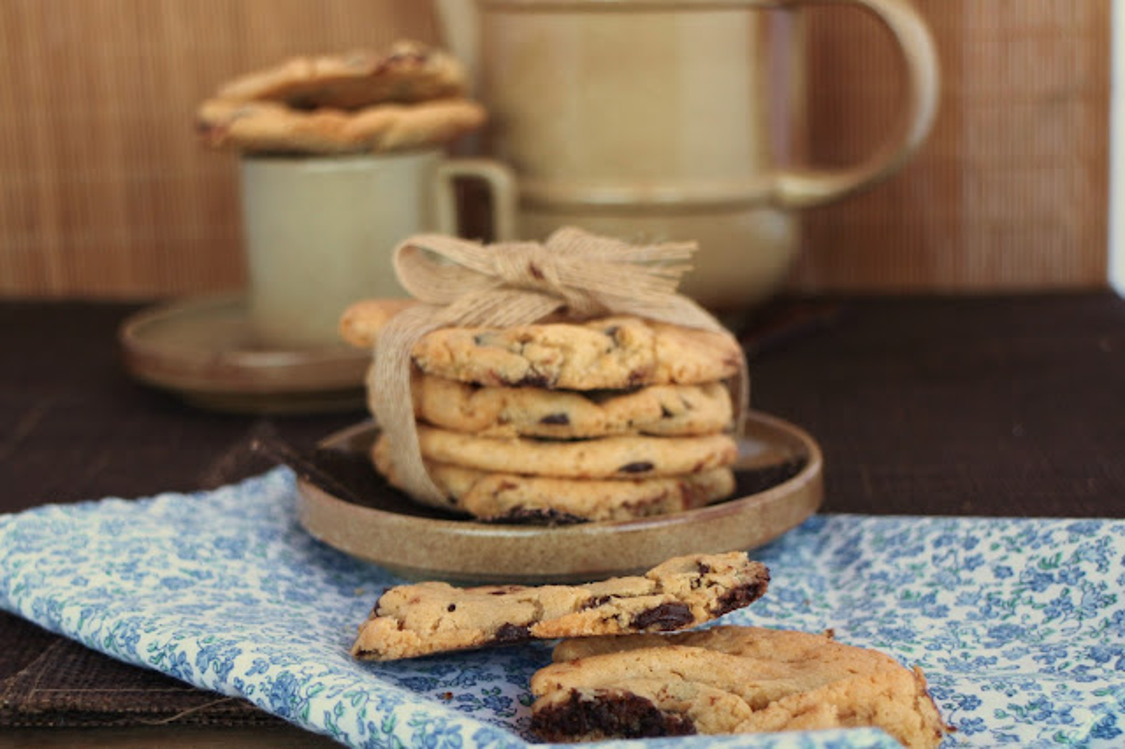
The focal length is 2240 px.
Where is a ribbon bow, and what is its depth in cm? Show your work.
Location: (517, 301)
Endpoints: (373, 364), (693, 245)
Span in pixels = √((693 - 373)² + (364 - 245)²) = 341 px
True span ≈ 9.3 cm
Distance from the camera = focal length · true span / span in pixels = 2240 · 9.3 / 341 = 61.1 cm
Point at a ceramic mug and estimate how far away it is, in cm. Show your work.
Location: (343, 231)
Endpoints: (252, 276), (498, 164)
Span in pixels = √((498 - 252)² + (276 - 164)²) = 270 px
True span ≈ 9.5 cm
Distance from the camera = focal length · true span / span in pixels = 2240 · 9.5 / 270 = 78.8 cm
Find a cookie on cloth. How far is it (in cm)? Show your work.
Location: (559, 609)
Endpoints: (359, 633), (767, 581)
Span in pixels = √((767 - 359)² + (633 - 581)²) = 411 px
True span ≈ 9.4 cm
Distance from the camera = focal length · true span / span in pixels = 2240 · 9.4 / 411 = 51.2 cm
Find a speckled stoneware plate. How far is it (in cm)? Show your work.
Location: (568, 547)
Endpoints: (315, 537), (821, 494)
Span in pixels = √((821 - 315)² + (537 - 494)²) = 508 px
True span ≈ 13.0 cm
Distance from the camera = focal length · true span / span in pixels = 2240 · 13.0 / 508 = 57.3 cm
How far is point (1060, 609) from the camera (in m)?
0.559
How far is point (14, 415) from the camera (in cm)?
80.0
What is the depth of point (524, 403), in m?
0.579
